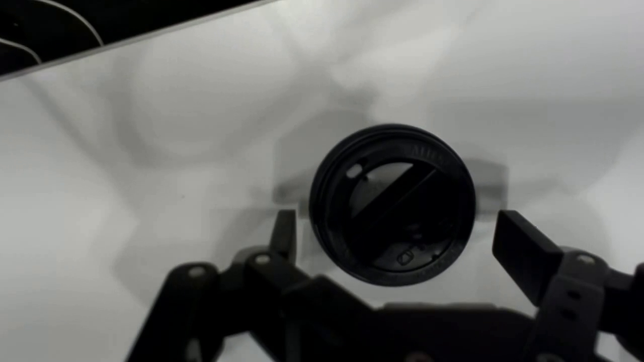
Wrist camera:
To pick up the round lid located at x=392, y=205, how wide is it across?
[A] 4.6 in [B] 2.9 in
B
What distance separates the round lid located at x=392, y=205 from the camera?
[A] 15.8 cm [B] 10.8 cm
A
